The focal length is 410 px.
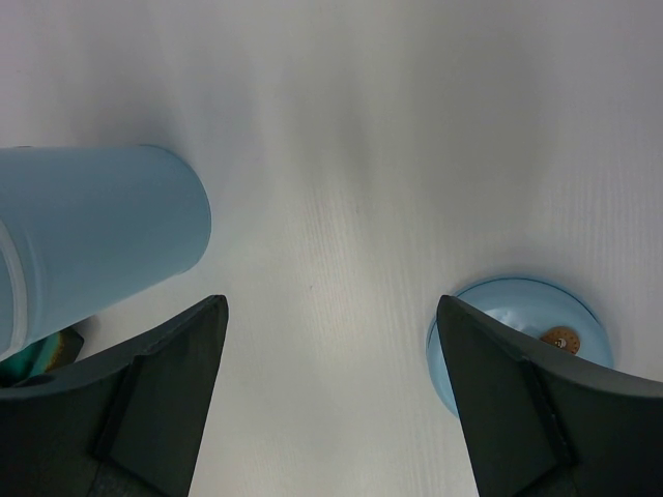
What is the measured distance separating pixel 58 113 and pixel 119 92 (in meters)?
0.065

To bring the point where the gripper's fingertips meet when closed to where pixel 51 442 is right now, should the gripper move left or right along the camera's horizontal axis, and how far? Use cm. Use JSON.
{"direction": "left", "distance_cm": 4.0}

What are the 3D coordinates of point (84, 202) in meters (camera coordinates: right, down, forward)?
(-0.130, -0.026, 0.208)

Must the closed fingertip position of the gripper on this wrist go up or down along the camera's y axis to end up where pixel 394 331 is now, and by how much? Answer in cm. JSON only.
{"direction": "down", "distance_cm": 3.6}

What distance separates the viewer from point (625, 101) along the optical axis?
0.210 meters

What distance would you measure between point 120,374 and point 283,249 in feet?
0.708

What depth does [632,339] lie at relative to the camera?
0.239 metres

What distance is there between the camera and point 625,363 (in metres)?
0.244

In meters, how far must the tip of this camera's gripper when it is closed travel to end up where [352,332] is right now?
0.151

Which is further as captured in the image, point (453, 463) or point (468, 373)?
point (453, 463)

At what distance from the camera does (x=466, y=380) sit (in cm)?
11.9

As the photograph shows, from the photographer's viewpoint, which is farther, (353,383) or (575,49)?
(353,383)

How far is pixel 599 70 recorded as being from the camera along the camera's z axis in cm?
21.0

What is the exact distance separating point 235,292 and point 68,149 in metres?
0.145

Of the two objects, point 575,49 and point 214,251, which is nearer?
point 575,49

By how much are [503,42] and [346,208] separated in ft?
0.429

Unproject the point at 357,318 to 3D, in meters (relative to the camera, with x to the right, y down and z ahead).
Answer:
(0.016, 0.047, 0.290)

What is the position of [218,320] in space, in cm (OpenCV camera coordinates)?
(-4.0, 2.3, 13.9)

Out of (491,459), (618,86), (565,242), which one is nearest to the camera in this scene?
(491,459)

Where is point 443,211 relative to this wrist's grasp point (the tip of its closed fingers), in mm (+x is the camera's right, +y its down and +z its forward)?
(69, -45, 103)

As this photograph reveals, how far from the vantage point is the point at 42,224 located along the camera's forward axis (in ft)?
0.605

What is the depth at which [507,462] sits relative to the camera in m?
0.092

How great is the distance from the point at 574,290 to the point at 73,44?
1.280 ft

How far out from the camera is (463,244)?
0.254 metres

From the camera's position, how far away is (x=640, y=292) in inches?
9.10

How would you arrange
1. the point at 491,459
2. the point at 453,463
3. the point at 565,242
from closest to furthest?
1. the point at 491,459
2. the point at 565,242
3. the point at 453,463

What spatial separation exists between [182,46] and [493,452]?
298mm
